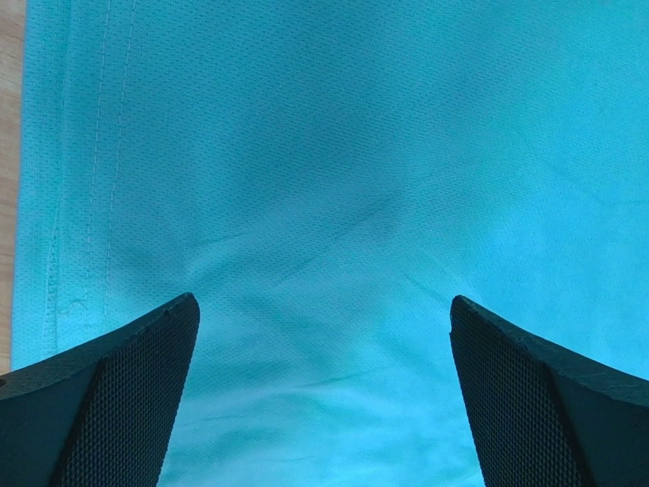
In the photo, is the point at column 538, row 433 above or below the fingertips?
Below.
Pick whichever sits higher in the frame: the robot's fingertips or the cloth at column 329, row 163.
The cloth at column 329, row 163.
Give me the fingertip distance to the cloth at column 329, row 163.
4.8 centimeters.
